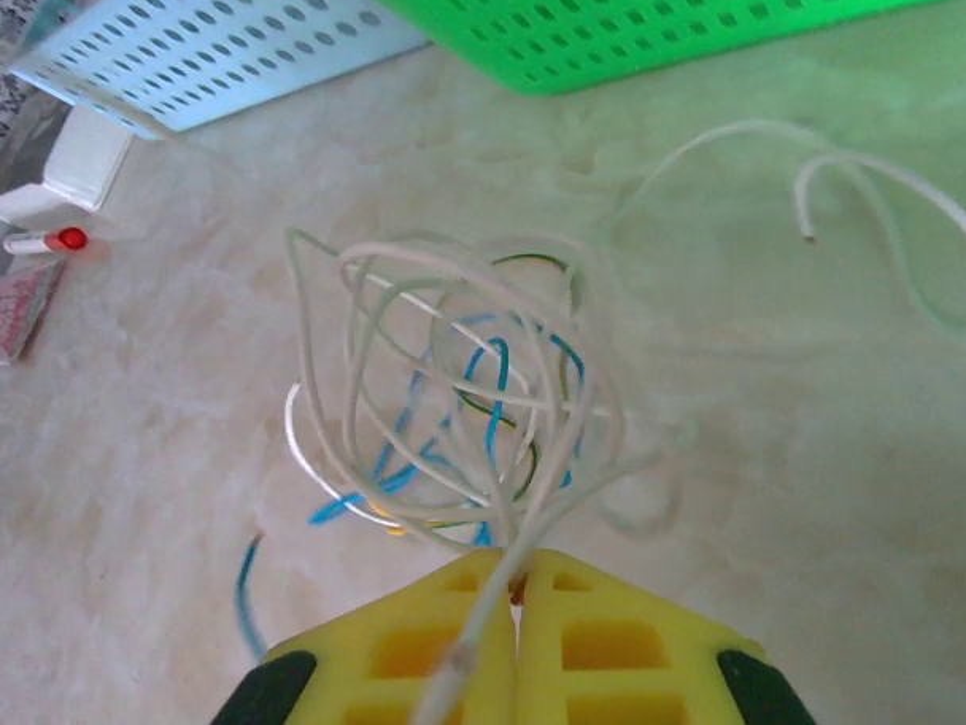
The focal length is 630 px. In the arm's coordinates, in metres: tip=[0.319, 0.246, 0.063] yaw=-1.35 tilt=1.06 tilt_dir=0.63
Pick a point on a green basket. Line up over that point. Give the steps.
Green basket: at (548, 26)
Where the gripper would land: (651, 609)
Offset right in the picture ≈ 0.007 m (measured parallel to the ground, though from here the point appears left of the landing spot)
Offset up in the picture ≈ 0.134 m
Picture right, in the arm's axes = (cos(yaw), sin(yaw)) = (cos(-1.35), sin(-1.35)) = (0.219, -0.976)
Picture up, in the arm's axes = (-sin(yaw), cos(yaw)) = (0.976, 0.219)
Move = offset right * picture right + offset up * picture up = 0.007 * (0.219, -0.976) + 0.134 * (0.976, 0.219) = (0.132, 0.023) m
New position = tip + move = (0.319, 0.246) + (0.132, 0.023) = (0.451, 0.269) m
Length of the move = sqrt(0.132^2 + 0.023^2) = 0.134 m
Already lined up (within 0.02 m)? 0.134 >= 0.02, so no
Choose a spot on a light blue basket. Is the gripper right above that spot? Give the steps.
Light blue basket: at (175, 53)
Where the gripper would land: (651, 609)
Offset right in the picture ≈ -0.189 m
Offset up in the picture ≈ 0.256 m
Picture right, in the arm's axes = (cos(yaw), sin(yaw)) = (cos(-1.35), sin(-1.35)) = (0.219, -0.976)
Picture up, in the arm's axes = (-sin(yaw), cos(yaw)) = (0.976, 0.219)
Move = offset right * picture right + offset up * picture up = -0.189 * (0.219, -0.976) + 0.256 * (0.976, 0.219) = (0.208, 0.241) m
New position = tip + move = (0.319, 0.246) + (0.208, 0.241) = (0.527, 0.487) m
Length of the move = sqrt(0.208^2 + 0.241^2) = 0.318 m
Lined up (within 0.02 m)? 0.318 >= 0.02, so no
